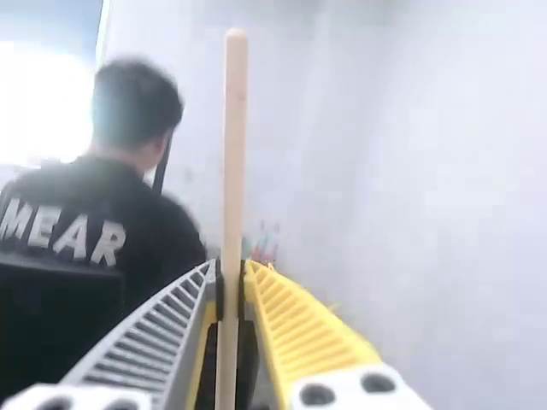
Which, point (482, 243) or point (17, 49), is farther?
point (17, 49)

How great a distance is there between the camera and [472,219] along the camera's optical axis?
0.99 metres

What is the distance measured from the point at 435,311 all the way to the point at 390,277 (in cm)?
20.2

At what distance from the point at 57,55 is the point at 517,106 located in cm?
230.1

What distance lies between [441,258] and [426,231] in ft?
0.31

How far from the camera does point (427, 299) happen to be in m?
1.07

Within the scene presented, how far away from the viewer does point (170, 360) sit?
8.2 centimetres

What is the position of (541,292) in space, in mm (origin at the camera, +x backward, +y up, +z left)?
(-805, -192, -575)

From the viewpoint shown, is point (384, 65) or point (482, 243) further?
point (384, 65)

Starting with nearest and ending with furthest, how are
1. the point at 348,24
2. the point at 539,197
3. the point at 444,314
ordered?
1. the point at 539,197
2. the point at 444,314
3. the point at 348,24

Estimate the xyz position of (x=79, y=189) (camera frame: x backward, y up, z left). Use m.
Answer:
(-0.779, 0.022, 0.368)

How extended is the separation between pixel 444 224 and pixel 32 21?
7.896 ft

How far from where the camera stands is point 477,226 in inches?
38.30

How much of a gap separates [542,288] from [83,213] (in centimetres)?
94.3

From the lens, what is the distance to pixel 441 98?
1168 mm

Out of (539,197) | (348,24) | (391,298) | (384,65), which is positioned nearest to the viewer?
(539,197)

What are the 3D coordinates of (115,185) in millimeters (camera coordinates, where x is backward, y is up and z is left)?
(-803, 30, 306)

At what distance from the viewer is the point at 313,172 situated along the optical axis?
1.75 metres

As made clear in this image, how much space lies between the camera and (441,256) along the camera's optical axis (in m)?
1.05

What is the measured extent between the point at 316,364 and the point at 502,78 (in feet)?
3.75

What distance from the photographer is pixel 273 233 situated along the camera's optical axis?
188.0 centimetres

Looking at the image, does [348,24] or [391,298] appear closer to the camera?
[391,298]

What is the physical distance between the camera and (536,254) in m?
0.83
